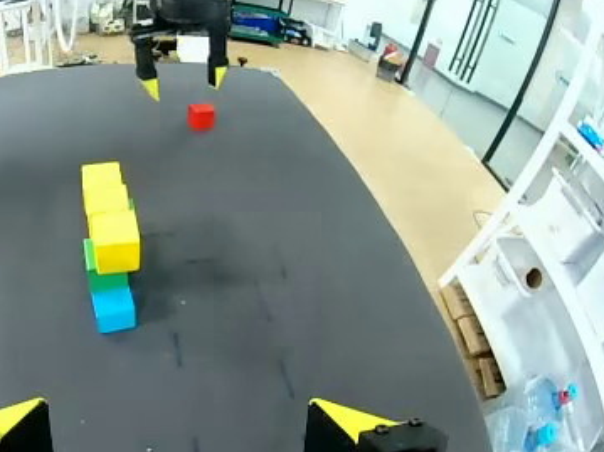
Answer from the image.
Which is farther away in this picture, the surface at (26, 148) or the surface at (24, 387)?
the surface at (26, 148)
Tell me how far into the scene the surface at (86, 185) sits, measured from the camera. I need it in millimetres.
228 millimeters
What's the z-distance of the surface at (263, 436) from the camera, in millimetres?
228 millimeters
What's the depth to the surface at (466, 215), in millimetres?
2148 millimeters
